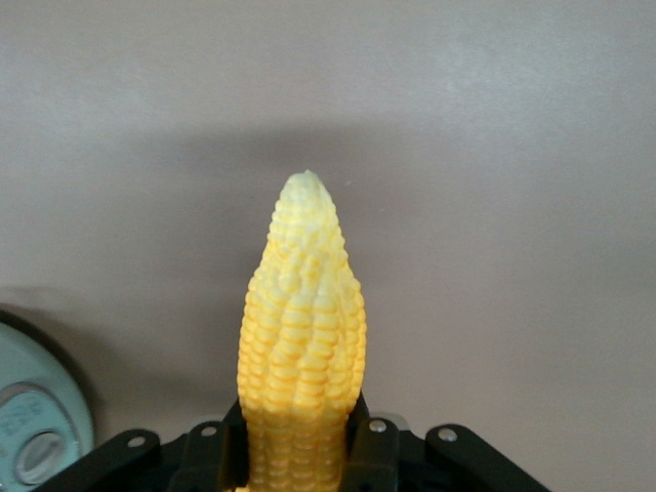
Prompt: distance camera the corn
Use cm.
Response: Roughly 11.6 cm.

